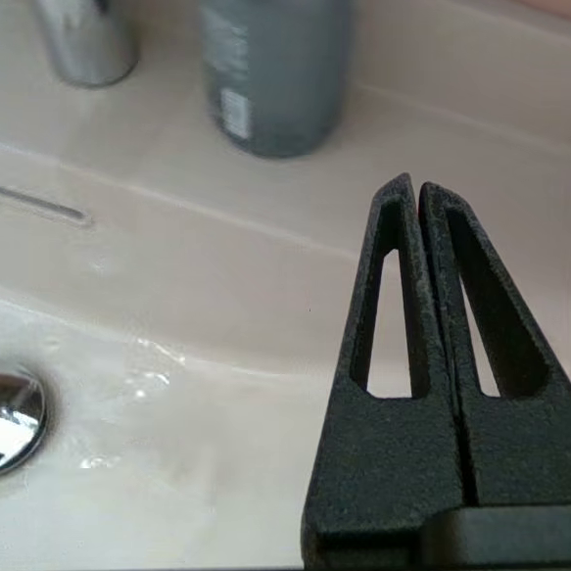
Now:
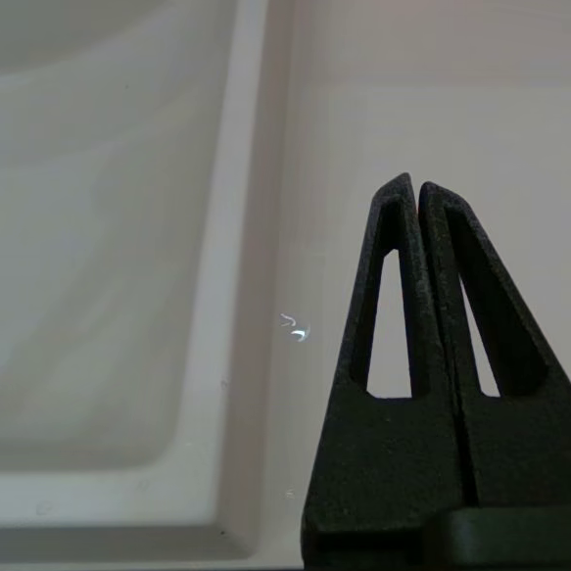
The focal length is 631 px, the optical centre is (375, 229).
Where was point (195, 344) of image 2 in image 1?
out of view
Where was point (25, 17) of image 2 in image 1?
[255, 325]
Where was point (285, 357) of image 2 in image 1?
out of view
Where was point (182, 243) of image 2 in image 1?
out of view
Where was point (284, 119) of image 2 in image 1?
out of view
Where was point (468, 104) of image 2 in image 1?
out of view
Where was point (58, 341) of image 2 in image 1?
out of view
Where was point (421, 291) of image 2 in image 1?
on the gripper
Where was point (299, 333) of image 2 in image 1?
out of view
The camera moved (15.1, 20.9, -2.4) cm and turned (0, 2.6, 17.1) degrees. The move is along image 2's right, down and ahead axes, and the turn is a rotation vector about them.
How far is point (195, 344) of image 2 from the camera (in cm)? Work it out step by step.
Same point in image 1: out of view, so can't triangulate
Depth ≈ 21.3 cm
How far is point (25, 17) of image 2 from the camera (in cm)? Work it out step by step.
Same point in image 1: (255, 325)
Lens distortion: small
Without the rotation = (255, 325) rotated by (0, -2.6, -17.1) degrees = (259, 361)
Parallax in y = 361 - 17 = 344 px
Pixels from centre = 361 - 229 = 132 px
Depth = (focal length * move down - pixels from centre * move ahead) / parallax = (631 * 20.9 - 132 * (-2.4)) / 344 = (13187.9 - (-316.8)) / 344 = 13504.7 / 344 = 39.3 cm
